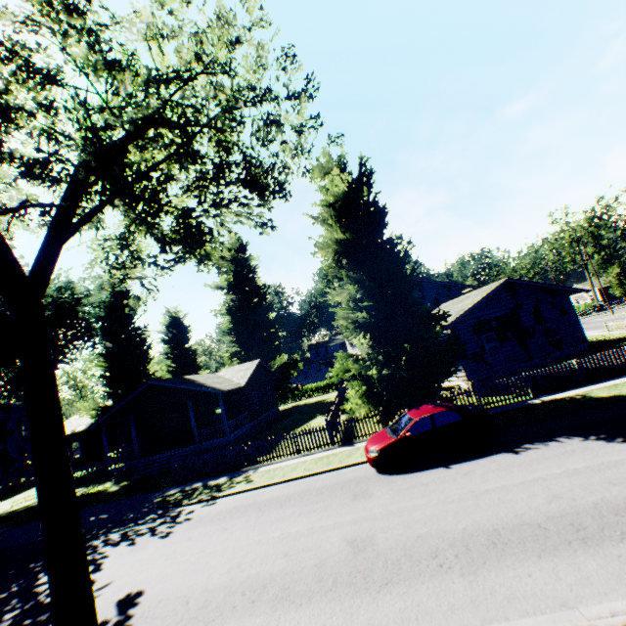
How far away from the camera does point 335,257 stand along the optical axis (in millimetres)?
19453

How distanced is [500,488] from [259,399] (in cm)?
2640

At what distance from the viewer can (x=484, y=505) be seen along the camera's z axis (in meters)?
7.82

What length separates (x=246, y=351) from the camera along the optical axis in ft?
134

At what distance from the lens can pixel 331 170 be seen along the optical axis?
18.3m

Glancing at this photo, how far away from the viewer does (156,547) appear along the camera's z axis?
10.6 m

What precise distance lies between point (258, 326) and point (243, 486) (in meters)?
27.8

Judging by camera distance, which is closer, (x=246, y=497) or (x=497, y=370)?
(x=246, y=497)

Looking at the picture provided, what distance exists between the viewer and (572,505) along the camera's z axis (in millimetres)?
6914

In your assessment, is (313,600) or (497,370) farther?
(497,370)

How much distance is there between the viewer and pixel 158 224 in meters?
5.25

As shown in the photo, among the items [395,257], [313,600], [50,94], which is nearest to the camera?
[313,600]

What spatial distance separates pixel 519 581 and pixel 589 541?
168cm

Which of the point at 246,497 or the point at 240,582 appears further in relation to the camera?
the point at 246,497

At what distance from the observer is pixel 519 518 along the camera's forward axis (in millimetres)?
6941

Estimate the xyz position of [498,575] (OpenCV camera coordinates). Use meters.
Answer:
(3.31, 4.70, 5.60)

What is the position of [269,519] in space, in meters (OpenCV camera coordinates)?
(-1.43, 6.80, 10.28)

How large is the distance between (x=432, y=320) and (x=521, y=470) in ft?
27.1

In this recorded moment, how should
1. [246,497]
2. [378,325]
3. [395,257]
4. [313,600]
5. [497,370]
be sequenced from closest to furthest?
[313,600] → [246,497] → [395,257] → [378,325] → [497,370]

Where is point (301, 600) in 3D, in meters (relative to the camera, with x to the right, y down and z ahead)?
(-0.23, 5.79, 6.32)

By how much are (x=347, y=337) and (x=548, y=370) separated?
406 inches

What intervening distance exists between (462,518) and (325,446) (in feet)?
33.1

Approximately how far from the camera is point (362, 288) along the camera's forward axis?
1628cm
